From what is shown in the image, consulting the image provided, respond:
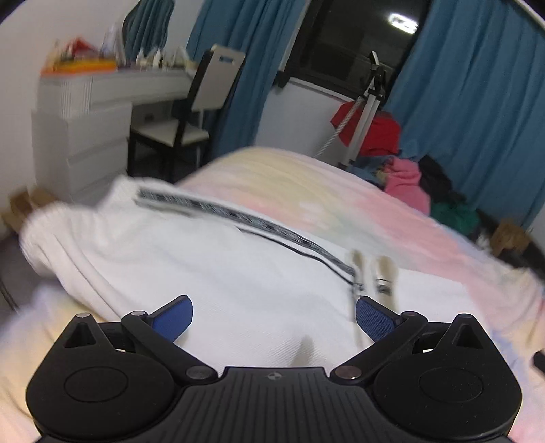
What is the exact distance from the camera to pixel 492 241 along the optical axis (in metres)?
1.321

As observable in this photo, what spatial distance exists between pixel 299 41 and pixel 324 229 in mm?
1829

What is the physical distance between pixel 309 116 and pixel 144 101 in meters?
1.201

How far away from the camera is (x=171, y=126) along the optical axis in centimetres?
147.6

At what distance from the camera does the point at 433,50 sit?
1149 millimetres

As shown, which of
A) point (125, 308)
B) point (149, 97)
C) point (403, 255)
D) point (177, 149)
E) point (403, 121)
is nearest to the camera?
point (125, 308)

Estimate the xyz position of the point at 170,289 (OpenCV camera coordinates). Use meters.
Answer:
(-0.095, 0.049, 0.219)

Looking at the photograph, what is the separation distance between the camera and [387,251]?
492mm

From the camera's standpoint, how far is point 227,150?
1949 millimetres

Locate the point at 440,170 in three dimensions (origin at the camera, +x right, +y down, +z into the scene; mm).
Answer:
(1186, -467, 1493)

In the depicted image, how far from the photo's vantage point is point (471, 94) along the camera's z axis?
1.206 m

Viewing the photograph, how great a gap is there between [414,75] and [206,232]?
1820 mm

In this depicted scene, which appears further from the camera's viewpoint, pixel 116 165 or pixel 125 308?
pixel 116 165

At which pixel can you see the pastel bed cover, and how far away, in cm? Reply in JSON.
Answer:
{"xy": [341, 198], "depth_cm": 60.1}

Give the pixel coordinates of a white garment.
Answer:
[191, 259]

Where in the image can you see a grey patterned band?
(238, 215)

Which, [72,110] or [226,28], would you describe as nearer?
[72,110]

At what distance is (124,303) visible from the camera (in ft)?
0.600

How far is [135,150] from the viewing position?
54.74 inches

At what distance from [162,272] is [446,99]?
6.531 feet
